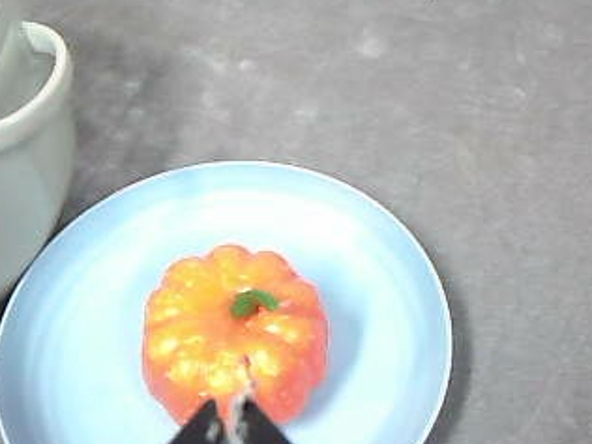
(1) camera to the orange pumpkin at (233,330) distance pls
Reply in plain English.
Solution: The orange pumpkin at (233,330) has a depth from the camera of 0.328 metres.
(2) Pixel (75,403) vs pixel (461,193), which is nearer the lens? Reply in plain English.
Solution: Of pixel (75,403) and pixel (461,193), the camera is closer to pixel (75,403).
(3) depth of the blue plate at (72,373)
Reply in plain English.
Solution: From the lens, the blue plate at (72,373) is about 0.378 metres away.
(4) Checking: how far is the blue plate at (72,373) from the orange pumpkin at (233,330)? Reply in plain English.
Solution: distance from the blue plate at (72,373) to the orange pumpkin at (233,330) is roughly 0.096 metres
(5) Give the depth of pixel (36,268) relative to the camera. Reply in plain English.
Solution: From the look of it, pixel (36,268) is 0.389 metres from the camera.
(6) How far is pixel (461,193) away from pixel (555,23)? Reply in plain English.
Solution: Straight-line distance, pixel (461,193) to pixel (555,23): 0.139 metres.
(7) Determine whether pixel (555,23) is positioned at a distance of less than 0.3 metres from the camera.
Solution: no
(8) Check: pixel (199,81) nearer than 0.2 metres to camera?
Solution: no
